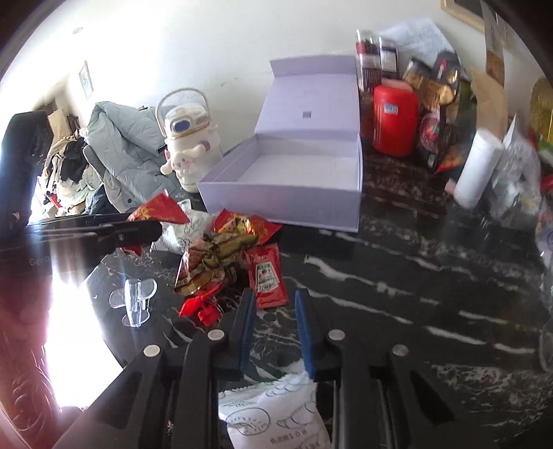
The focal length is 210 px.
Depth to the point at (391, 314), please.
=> 17.0 centimeters
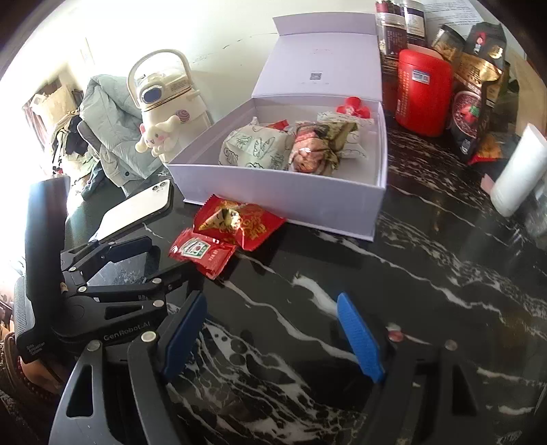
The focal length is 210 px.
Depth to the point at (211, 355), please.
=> 13.8 centimeters
